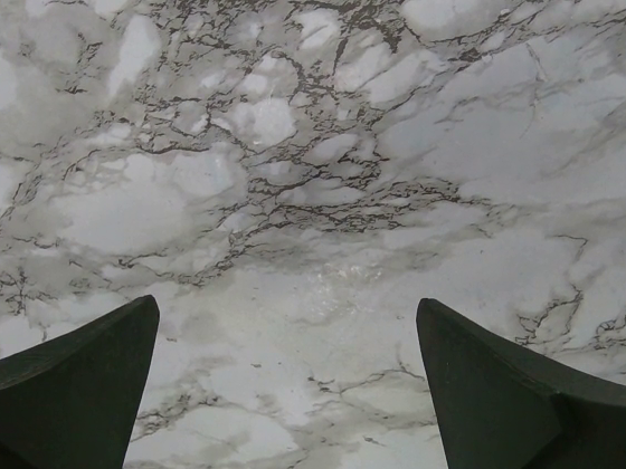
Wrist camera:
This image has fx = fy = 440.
closer one? the spot at pixel column 600, row 319 / the spot at pixel column 85, row 286 -> The closer one is the spot at pixel column 600, row 319.
Which one is deeper in the image, the spot at pixel column 159, row 109 or the spot at pixel column 491, row 89? -> The spot at pixel column 159, row 109.
What's the distance to the spot at pixel column 518, row 201 from the camera position? -> About 7.9 inches.
what is distance of the spot at pixel column 233, row 2 to the camera -> Depth: 7.6 inches.
What is the depth value of the spot at pixel column 347, row 105? -> Roughly 7.9 inches.
How long would a straight line from the spot at pixel column 233, row 2 to the spot at pixel column 600, row 319 be? -> About 8.9 inches, straight-line.
